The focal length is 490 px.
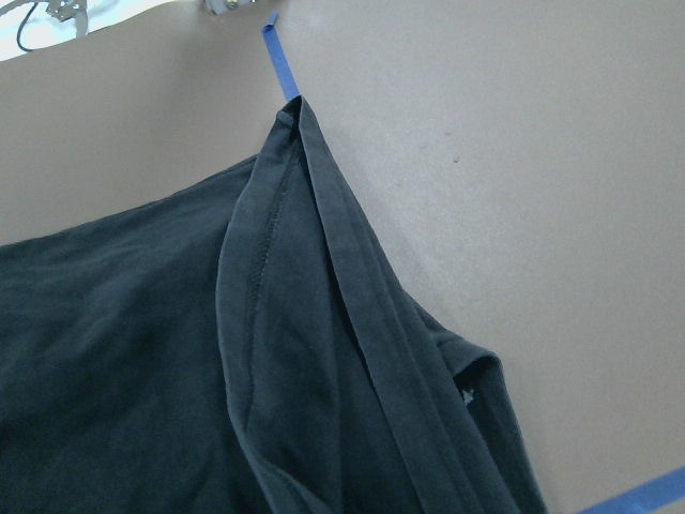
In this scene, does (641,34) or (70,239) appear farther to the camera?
(641,34)

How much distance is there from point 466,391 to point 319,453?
0.231ft

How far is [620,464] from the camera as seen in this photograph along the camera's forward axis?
0.684 ft

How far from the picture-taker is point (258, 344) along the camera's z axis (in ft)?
0.751

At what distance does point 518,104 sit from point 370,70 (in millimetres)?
98

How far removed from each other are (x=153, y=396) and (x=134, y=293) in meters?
0.051

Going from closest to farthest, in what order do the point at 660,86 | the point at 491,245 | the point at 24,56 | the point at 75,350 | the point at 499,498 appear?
the point at 499,498, the point at 75,350, the point at 491,245, the point at 660,86, the point at 24,56

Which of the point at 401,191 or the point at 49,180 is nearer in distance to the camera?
the point at 401,191

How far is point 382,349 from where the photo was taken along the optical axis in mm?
231

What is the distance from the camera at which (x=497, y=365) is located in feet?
0.727

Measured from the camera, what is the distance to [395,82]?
0.324m

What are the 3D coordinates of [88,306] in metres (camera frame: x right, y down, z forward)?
(-0.129, 0.026, 0.249)

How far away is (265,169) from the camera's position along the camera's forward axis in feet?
0.931

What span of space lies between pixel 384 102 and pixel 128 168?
0.545 ft

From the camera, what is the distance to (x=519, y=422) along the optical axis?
0.221m

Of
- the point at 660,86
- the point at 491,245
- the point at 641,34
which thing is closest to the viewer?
the point at 491,245

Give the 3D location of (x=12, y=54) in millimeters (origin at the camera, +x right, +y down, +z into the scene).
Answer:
(-363, -221, 539)

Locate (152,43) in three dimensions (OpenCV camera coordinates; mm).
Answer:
(-139, -154, 360)

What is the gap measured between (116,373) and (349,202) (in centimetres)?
14.3

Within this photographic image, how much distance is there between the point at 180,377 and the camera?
0.232 meters

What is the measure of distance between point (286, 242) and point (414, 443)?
0.378ft

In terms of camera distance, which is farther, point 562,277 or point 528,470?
point 562,277

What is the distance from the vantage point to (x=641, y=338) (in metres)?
0.232
